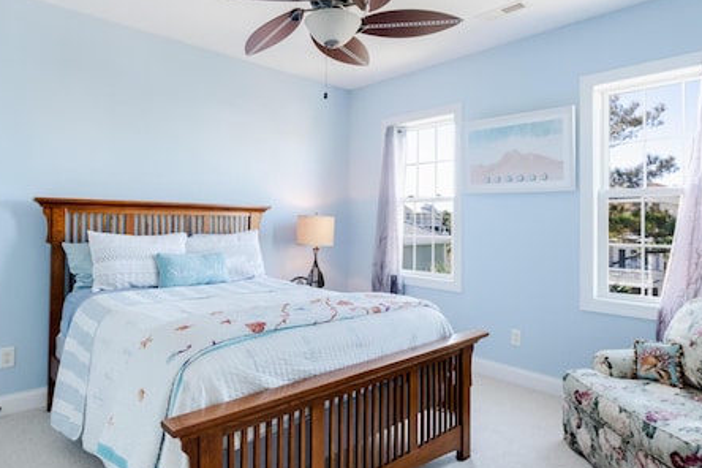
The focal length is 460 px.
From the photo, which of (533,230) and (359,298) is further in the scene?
(533,230)

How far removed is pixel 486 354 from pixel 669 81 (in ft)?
7.78

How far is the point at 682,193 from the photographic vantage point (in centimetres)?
302

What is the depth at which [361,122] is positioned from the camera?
4.96 metres

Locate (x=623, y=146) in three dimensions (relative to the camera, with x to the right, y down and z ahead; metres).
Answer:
(1.91, -0.62, 3.32)

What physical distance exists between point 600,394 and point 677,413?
1.06ft

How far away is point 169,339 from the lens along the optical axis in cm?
179

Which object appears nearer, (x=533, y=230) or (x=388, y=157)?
(x=533, y=230)

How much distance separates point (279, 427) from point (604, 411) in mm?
1589

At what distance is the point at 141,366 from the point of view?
182 cm

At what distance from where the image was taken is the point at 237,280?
11.2 feet

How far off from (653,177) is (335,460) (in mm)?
2767

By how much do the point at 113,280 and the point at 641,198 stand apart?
3519mm

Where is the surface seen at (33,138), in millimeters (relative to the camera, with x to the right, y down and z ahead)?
(-2138, -645, 2982)

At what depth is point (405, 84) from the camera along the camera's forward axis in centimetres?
450

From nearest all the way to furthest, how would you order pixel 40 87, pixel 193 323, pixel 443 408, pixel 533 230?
pixel 193 323
pixel 443 408
pixel 40 87
pixel 533 230

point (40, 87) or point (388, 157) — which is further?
point (388, 157)

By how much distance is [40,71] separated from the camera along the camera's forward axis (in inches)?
118

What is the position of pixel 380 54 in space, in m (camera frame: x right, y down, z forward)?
(0.24, -1.55, 3.93)

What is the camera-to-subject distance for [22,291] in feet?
9.75

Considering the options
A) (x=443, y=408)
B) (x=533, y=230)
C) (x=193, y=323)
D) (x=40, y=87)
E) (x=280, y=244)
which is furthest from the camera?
(x=280, y=244)

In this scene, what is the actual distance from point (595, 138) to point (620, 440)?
2.03 m

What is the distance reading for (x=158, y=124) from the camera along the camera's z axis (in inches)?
142
